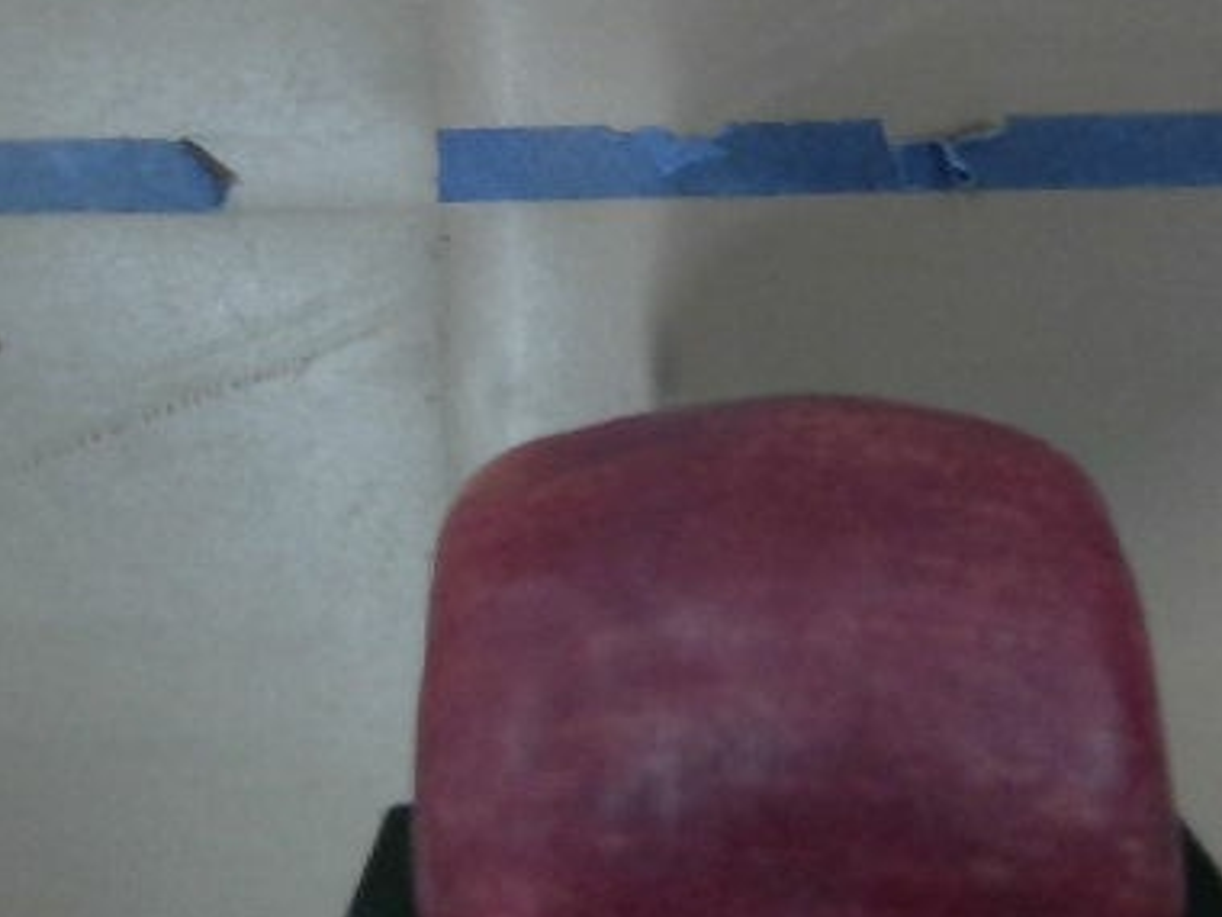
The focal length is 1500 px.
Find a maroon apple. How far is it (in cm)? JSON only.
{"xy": [795, 815], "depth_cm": 12.6}
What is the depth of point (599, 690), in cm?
12.7
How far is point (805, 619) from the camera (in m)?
0.13
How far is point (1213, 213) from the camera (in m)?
0.20
